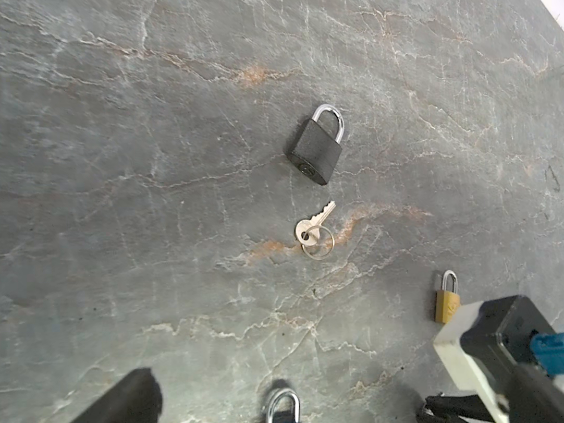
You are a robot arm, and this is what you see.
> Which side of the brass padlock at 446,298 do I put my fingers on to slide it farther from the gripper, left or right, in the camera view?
Left
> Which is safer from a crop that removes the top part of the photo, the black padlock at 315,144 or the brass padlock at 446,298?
The brass padlock
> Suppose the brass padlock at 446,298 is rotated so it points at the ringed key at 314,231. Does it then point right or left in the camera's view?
Left
